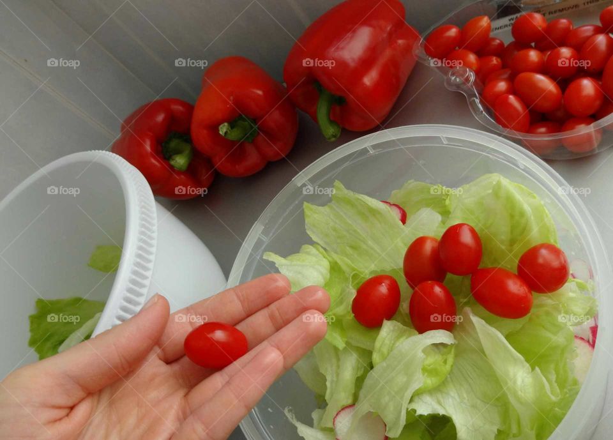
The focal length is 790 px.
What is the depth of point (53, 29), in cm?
58.0
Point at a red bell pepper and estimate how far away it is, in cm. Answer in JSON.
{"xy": [242, 117], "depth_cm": 58.9}
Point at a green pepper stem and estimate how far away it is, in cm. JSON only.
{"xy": [325, 115], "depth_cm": 56.4}
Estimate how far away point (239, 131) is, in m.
0.583
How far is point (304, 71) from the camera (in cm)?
56.3
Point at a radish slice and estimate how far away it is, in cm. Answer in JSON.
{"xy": [582, 357], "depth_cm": 42.5}
